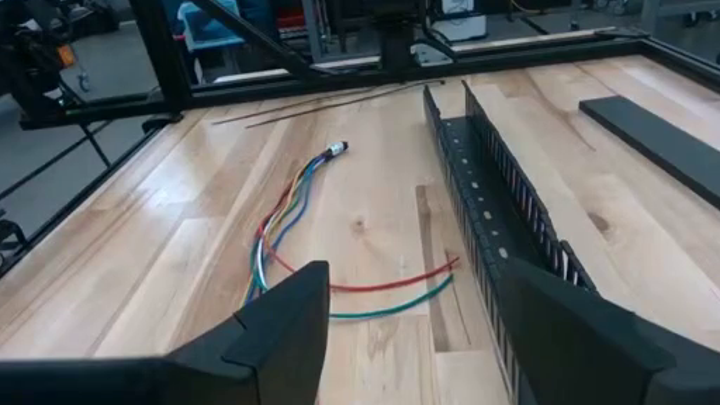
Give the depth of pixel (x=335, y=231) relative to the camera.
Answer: It's about 386 mm away.
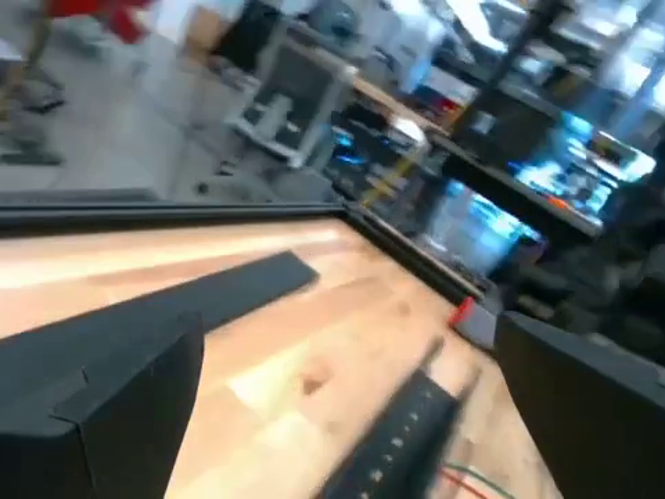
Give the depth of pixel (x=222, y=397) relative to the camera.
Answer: It's about 280 mm away.
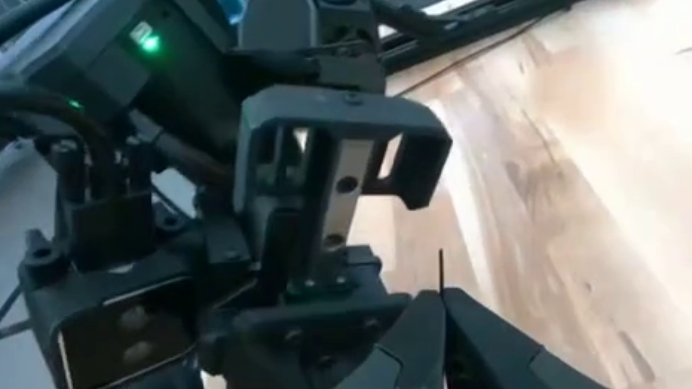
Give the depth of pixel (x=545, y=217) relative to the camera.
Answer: It's about 289 mm away.
